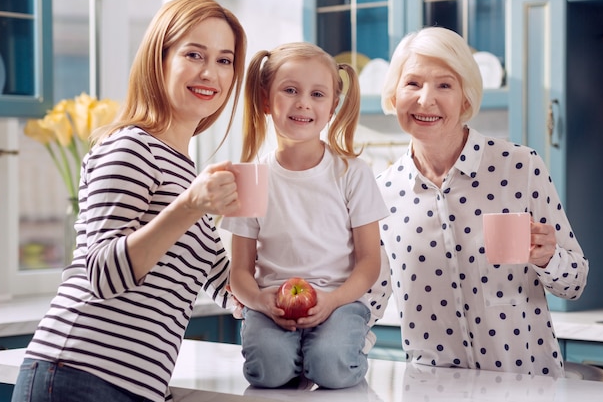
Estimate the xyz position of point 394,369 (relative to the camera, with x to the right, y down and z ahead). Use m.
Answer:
(0.18, 0.33, 1.89)

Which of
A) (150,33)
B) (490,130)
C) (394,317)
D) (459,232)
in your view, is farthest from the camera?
(490,130)

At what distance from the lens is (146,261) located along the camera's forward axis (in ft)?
4.72

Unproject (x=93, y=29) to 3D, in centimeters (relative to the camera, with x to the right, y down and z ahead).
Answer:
(-86, -71, 399)

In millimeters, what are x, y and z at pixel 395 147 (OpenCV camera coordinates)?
(387, -220, 3964)

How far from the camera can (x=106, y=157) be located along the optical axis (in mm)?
1502

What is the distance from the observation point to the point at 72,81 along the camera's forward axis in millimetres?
3972

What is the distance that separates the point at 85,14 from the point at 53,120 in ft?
2.03

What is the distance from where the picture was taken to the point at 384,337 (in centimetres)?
321

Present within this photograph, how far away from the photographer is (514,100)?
129 inches

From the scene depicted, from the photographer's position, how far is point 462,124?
6.92 ft

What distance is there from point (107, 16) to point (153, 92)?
2.49 metres

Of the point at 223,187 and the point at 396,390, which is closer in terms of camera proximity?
the point at 223,187

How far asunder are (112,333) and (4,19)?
92.0 inches

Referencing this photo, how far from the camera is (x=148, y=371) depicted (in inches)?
60.2

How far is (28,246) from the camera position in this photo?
3857 mm

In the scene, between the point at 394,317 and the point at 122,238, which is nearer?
the point at 122,238

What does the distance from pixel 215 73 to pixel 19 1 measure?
216 centimetres

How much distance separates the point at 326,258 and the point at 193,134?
328 millimetres

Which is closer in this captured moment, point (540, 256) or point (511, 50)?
point (540, 256)

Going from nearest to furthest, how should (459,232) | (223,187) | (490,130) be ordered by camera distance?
(223,187) → (459,232) → (490,130)

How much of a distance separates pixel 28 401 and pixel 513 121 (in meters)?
2.19

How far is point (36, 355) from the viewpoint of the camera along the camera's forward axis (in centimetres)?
152
